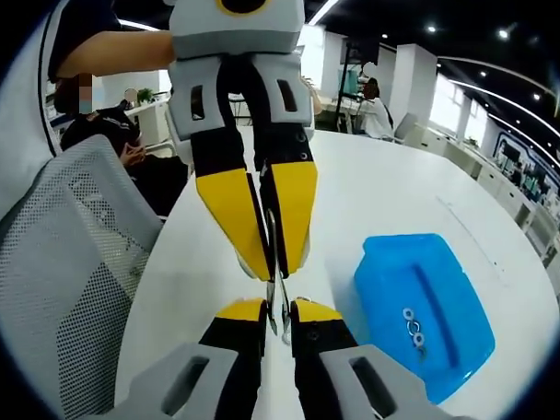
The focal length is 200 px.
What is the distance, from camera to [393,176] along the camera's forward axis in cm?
43.6

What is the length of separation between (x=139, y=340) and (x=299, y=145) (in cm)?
20.5

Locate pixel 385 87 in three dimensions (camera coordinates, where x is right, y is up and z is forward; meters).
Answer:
(2.336, 2.752, 3.230)

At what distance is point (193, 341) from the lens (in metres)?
0.128

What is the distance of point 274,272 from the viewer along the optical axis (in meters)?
0.081

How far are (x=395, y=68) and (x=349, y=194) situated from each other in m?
4.611

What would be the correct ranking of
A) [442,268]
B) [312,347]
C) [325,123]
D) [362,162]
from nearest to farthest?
[312,347]
[442,268]
[362,162]
[325,123]

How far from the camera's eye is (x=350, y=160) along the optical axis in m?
0.482

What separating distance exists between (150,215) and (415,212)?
1.478ft

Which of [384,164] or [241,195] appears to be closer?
[241,195]

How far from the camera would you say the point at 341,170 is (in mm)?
422

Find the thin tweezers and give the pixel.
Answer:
(284, 295)

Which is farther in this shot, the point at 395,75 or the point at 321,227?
the point at 395,75

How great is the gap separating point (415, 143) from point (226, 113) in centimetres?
420.5

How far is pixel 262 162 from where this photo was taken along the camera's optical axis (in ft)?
0.292

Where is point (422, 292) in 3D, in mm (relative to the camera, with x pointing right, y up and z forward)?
(171, -98, 172)

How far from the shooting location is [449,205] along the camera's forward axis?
0.352 m

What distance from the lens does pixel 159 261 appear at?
0.191 m
